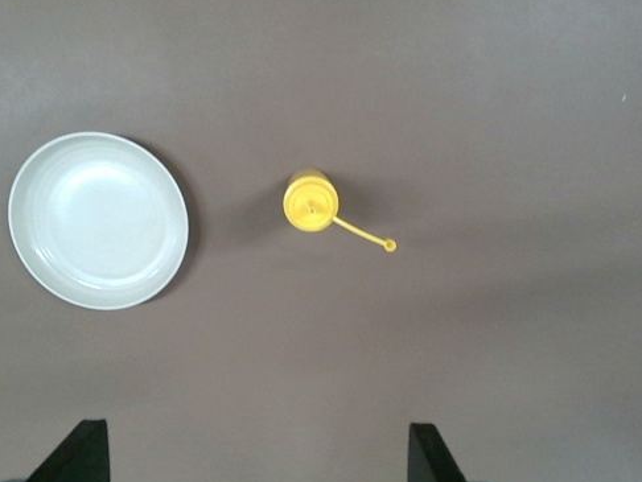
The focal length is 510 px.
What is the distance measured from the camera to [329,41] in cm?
54.6

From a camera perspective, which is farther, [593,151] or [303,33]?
[593,151]

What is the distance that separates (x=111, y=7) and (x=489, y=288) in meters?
0.523

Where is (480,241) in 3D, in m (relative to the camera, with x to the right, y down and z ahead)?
(0.183, 0.000, 0.598)

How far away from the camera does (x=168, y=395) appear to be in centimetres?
62.2

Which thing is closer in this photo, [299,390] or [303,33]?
[303,33]

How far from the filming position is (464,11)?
0.546 meters

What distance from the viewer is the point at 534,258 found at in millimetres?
605

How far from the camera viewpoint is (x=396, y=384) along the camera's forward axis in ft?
2.071

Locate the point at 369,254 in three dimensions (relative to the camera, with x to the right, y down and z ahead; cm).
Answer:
(5.5, 1.5, 59.5)

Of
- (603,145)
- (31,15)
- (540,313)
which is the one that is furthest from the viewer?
(540,313)

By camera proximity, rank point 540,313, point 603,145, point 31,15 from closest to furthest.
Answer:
point 31,15 → point 603,145 → point 540,313

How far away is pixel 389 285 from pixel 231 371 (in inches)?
8.56

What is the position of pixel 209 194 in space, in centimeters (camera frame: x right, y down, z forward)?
(-12.6, -5.2, 57.3)

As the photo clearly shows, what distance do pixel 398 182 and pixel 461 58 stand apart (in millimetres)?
147

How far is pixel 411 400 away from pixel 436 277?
6.31 inches

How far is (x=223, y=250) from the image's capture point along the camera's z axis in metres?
0.587

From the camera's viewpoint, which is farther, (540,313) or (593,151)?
(540,313)

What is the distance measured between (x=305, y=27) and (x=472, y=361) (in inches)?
17.02

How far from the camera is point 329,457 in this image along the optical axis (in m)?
0.649

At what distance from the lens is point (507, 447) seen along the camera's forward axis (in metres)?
0.656

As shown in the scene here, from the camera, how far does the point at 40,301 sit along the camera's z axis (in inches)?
23.25

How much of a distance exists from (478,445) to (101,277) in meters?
0.510
